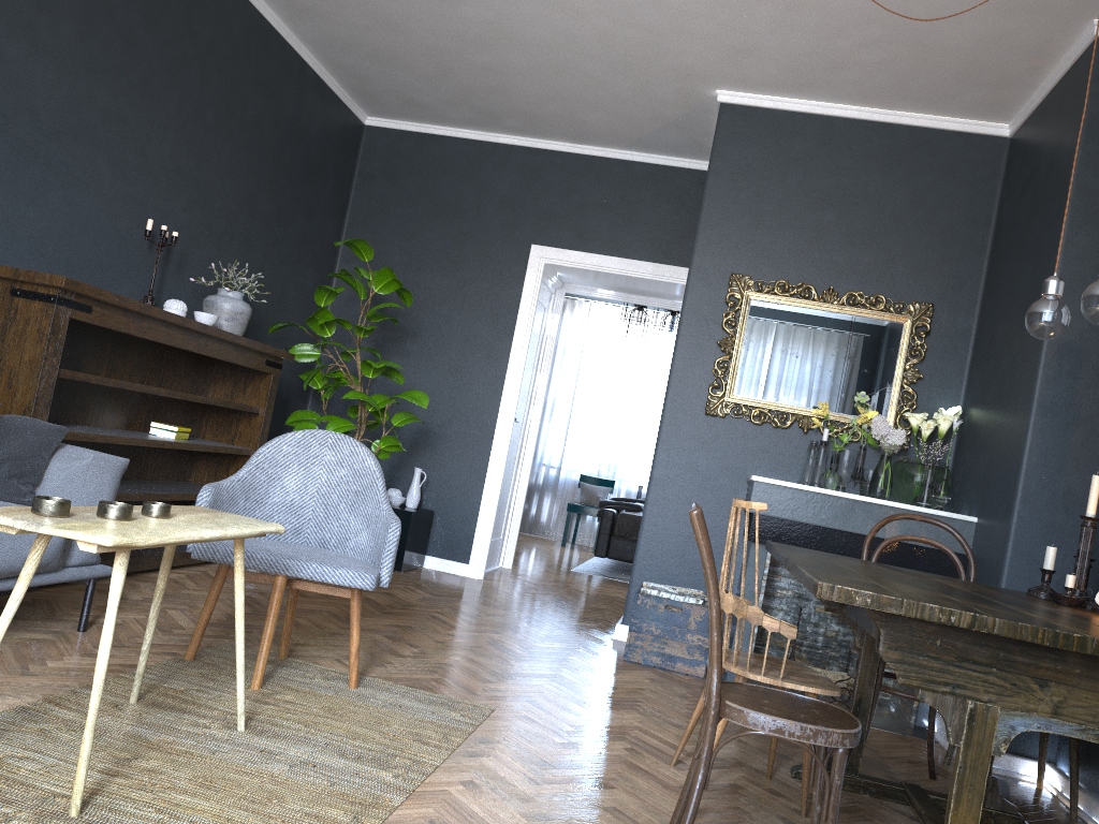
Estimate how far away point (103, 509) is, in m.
2.075
